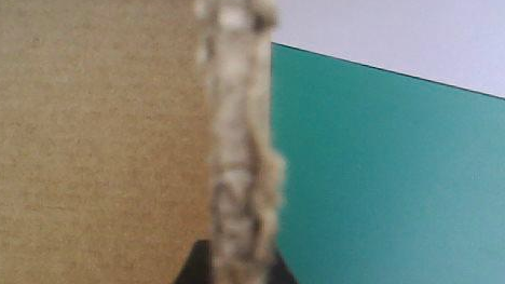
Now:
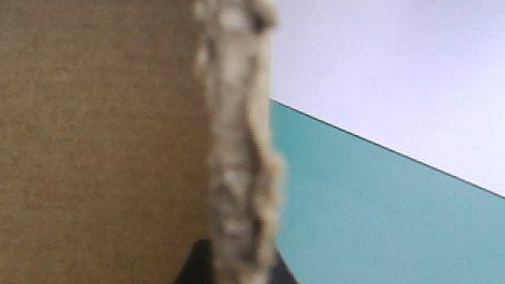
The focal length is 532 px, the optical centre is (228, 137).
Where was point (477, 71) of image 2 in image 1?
out of view
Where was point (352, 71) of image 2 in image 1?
[413, 20]
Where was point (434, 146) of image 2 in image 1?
[490, 74]
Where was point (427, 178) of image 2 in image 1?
[481, 103]
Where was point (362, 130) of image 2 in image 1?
[418, 69]
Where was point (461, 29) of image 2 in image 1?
out of view
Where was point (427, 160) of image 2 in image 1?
[482, 87]
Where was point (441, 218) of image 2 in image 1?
[492, 137]
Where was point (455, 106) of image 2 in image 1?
out of view
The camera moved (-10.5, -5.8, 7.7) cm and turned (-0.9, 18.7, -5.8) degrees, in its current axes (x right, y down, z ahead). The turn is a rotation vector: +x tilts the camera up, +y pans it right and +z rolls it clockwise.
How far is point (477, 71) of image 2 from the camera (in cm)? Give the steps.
Same point in image 1: out of view, so can't triangulate
Depth by eye ≈ 52.4 cm
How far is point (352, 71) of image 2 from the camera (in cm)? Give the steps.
Same point in image 1: (413, 20)
Lens distortion: small
With the camera's turn undone = (413, 20) rotated by (0.9, -18.7, 5.8) degrees = (243, 28)
Disparity in x = 243 - 352 = -109 px
Pixels from centre = 243 - 228 = 15 px
Depth = (focal length · move right - pixels from centre · move ahead) / disparity = (532 · (-10.5) - 15 · 7.7) / (-109) = (-5586 - 115.5) / (-109) = -5701.5 / (-109) = 52.3 cm
